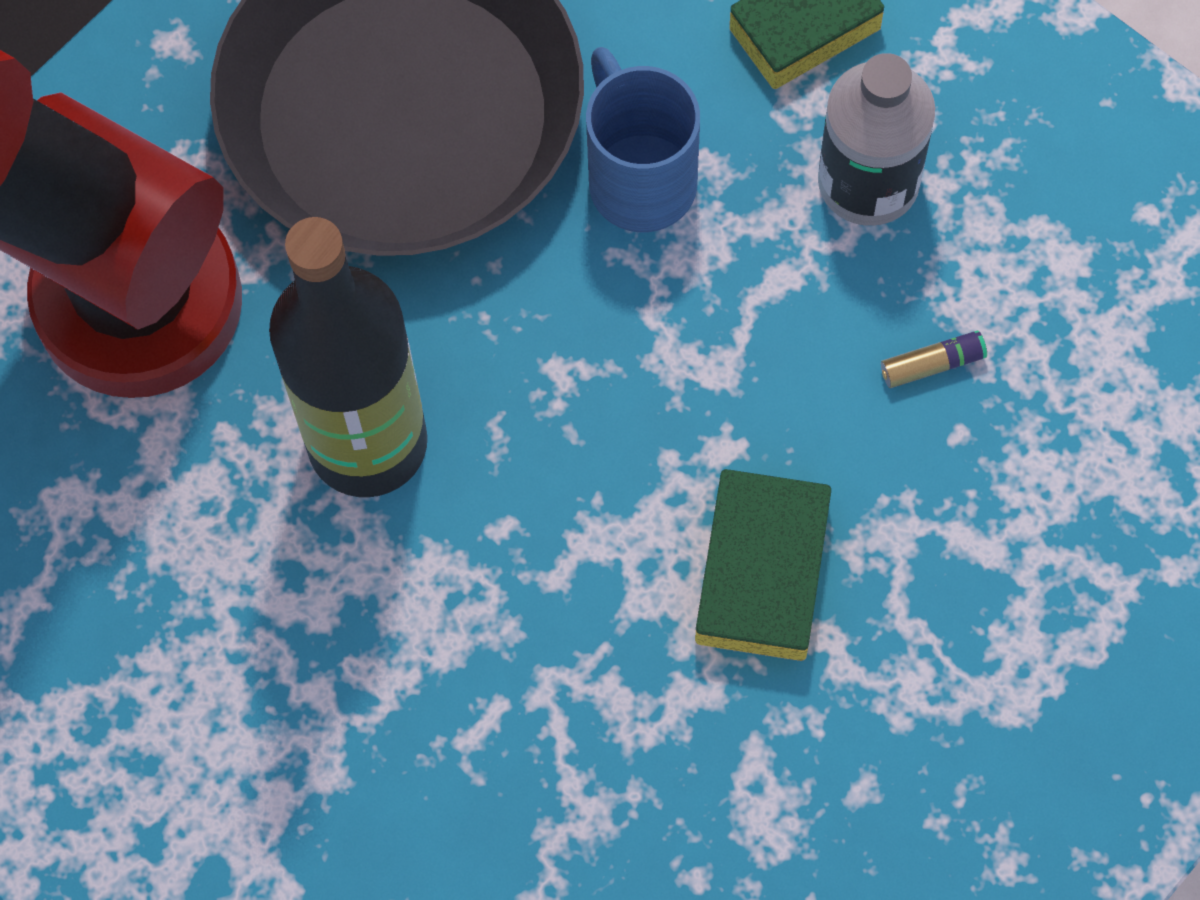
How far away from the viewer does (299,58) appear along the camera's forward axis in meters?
1.835

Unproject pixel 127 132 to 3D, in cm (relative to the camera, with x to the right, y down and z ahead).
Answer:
(-27.8, -18.7, 163.8)

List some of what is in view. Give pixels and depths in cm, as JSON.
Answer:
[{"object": "sponge", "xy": [800, 32], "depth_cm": 180.7}]

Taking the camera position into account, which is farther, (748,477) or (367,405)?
(748,477)

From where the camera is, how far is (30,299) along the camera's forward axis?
5.731 ft

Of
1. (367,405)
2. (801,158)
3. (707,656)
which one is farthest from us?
(801,158)

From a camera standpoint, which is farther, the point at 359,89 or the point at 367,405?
the point at 359,89

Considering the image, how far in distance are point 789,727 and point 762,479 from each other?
0.498 feet

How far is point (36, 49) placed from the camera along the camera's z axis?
2.198 metres

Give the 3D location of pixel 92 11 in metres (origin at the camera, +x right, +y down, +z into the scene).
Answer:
(-0.406, -0.351, 2.229)

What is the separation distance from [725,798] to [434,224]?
1.369ft

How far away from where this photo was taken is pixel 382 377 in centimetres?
157.0

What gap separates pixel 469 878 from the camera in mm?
1652

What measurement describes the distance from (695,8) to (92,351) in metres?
0.459

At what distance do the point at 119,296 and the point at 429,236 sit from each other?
0.254 m

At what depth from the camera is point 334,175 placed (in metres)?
1.806

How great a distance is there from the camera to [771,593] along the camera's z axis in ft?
5.505

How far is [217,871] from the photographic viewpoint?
1.655 meters
